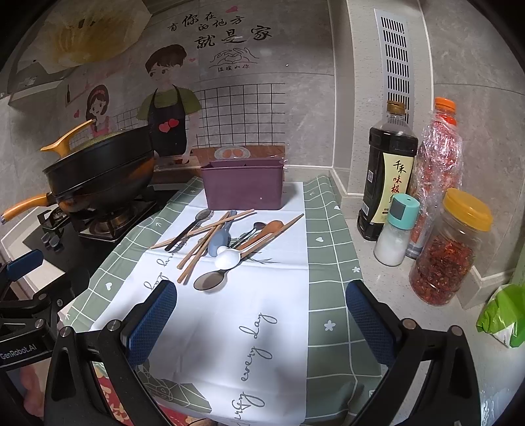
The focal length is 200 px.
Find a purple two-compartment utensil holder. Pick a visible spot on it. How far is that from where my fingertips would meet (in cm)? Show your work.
Where the fingertips would meet: pixel (263, 278), depth ≈ 12.9 cm
Purple two-compartment utensil holder: pixel (239, 183), depth ≈ 44.9 cm
Forward = object depth - fingertip depth = 44.9 - 12.9 = 32.0 cm
Right of the fingertips ≈ -5.1 cm
Down from the fingertips ≈ -12.4 cm
Total distance = sqrt(forward^2 + right^2 + down^2) = sqrt(32.0^2 + (-5.1)^2 + (-12.4)^2) = 34.7 cm
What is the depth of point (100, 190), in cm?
30.9
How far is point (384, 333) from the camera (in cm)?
6.2
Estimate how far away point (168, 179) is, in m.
0.681
